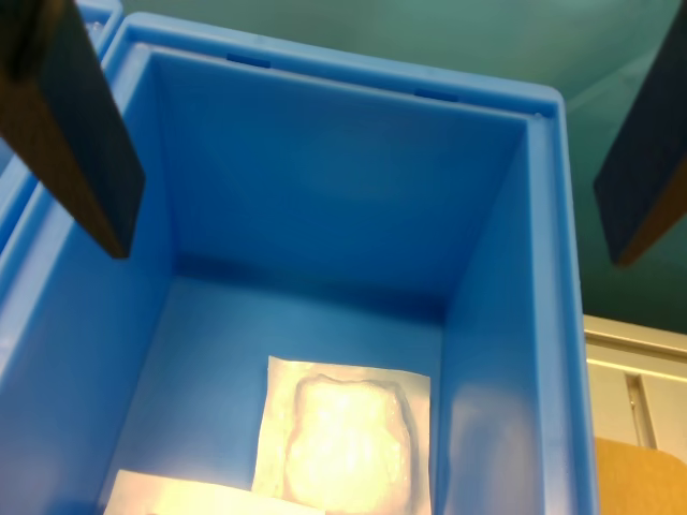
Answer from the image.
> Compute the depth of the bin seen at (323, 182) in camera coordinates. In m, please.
The camera is 0.269 m from the bin seen at (323, 182).
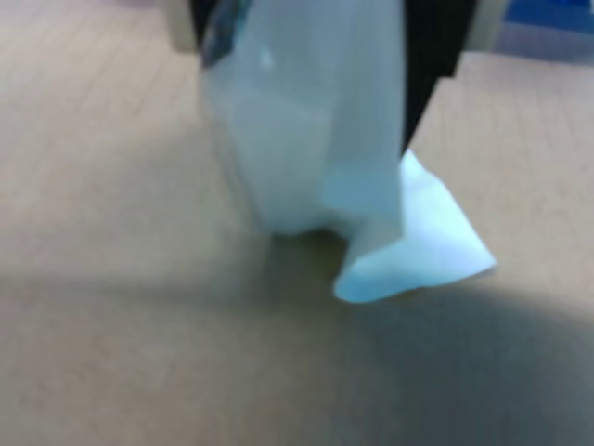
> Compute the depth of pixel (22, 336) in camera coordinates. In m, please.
The camera is 0.090 m from pixel (22, 336).
